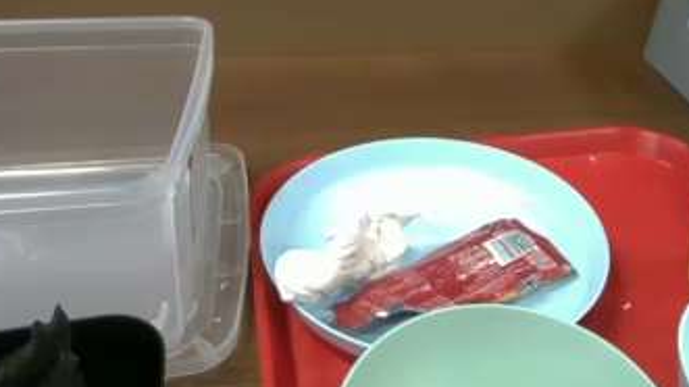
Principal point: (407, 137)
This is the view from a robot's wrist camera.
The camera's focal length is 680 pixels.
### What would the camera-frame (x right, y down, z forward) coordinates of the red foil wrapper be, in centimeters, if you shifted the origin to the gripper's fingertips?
(4.9, 3.1, 25.2)

